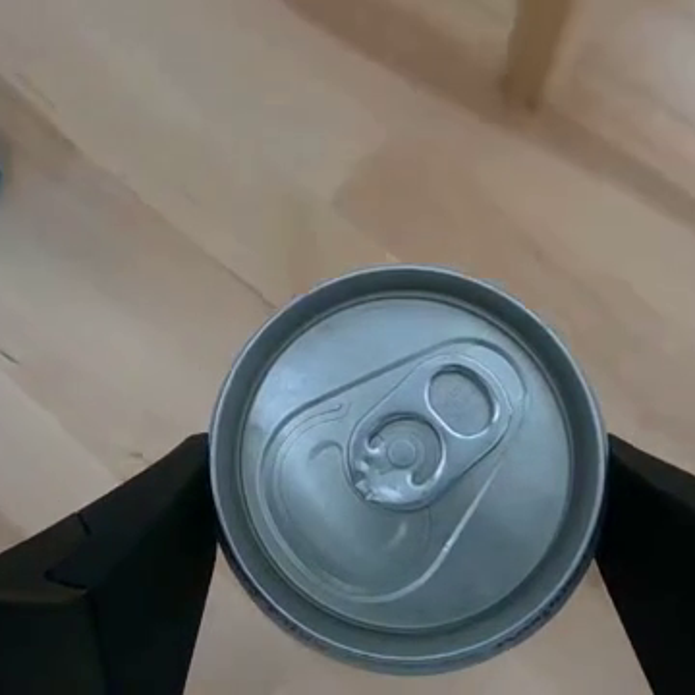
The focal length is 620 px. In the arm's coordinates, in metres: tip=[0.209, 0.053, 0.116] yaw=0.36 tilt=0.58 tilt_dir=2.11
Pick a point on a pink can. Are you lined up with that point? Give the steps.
Pink can: at (406, 466)
Going straight down, the gripper lands at: (409, 458)
Error right in the image ≈ 0.001 m
Error up in the image ≈ -0.001 m
Image right, in the arm's axes = (cos(yaw), sin(yaw)) = (cos(0.36), sin(0.36)) = (0.936, 0.352)
Image up, in the arm's axes = (-sin(yaw), cos(yaw)) = (-0.352, 0.936)
Move = error right × image right + error up × image up = 0.001 × (0.936, 0.352) + (-0.001) × (-0.352, 0.936) = (0.001, -0.001) m
Target = tip + move = (0.209, 0.053) + (0.001, -0.001) = (0.210, 0.052) m
Distance to move = √(0.001² + (-0.001)²) = 0.001 m
Lined up (within 0.02 m)? 0.001 < 0.02, so yes
